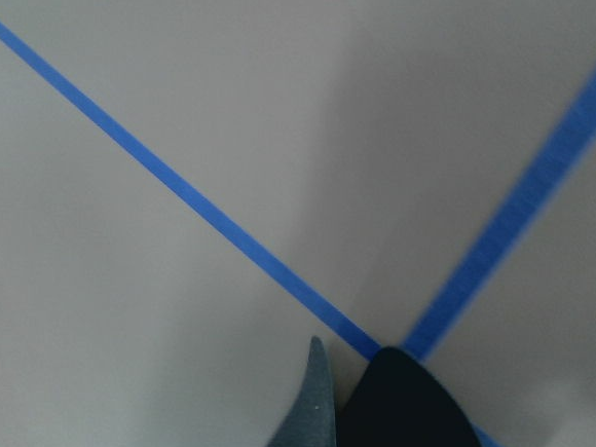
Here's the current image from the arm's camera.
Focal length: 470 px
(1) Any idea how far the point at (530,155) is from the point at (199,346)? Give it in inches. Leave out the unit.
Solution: 7.2
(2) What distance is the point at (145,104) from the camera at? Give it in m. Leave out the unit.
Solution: 0.231
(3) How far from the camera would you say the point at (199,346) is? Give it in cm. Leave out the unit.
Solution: 25.0
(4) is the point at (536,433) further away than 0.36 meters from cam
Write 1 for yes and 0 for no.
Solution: 0
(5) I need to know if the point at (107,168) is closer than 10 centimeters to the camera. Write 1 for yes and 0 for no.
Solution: 0
